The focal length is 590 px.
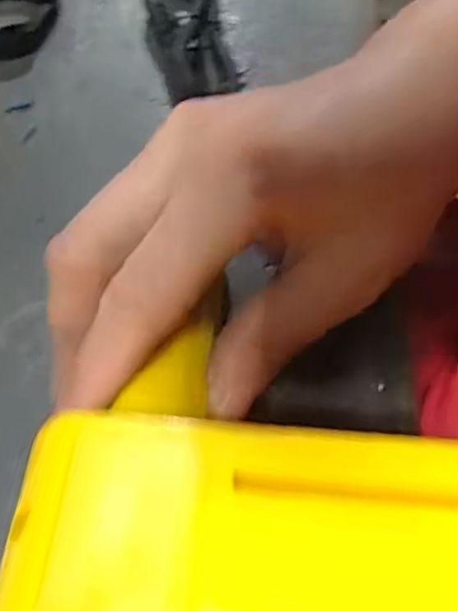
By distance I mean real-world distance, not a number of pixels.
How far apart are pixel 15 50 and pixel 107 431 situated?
0.225 m

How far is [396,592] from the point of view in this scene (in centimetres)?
12.0

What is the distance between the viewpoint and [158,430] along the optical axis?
0.137 meters

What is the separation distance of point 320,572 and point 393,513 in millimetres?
21

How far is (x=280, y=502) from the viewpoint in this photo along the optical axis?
0.130 m

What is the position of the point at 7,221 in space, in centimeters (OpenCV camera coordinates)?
(-9.0, -3.4, 23.5)

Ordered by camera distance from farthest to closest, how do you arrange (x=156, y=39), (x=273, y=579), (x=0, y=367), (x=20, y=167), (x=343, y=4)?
1. (x=343, y=4)
2. (x=156, y=39)
3. (x=20, y=167)
4. (x=0, y=367)
5. (x=273, y=579)

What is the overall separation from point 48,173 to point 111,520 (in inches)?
6.56

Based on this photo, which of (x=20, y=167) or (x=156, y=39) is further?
(x=156, y=39)

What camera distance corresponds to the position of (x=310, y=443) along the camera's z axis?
0.453ft

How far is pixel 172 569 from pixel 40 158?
7.39 inches

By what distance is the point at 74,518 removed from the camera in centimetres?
12.3

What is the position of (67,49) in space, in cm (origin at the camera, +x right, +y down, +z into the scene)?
(-7.9, -12.6, 28.5)

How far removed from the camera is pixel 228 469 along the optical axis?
13.3cm

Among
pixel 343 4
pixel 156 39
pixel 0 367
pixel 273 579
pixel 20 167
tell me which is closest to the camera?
pixel 273 579

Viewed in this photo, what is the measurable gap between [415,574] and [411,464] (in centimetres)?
2.3

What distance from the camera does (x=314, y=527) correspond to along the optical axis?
0.416 feet

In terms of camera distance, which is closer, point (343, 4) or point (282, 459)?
point (282, 459)

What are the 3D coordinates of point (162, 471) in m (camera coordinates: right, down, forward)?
(-0.015, 0.036, 0.131)

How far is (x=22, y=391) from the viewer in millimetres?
201

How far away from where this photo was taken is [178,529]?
0.123 meters

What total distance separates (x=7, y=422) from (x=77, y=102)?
5.89 inches

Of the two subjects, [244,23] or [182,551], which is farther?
[244,23]
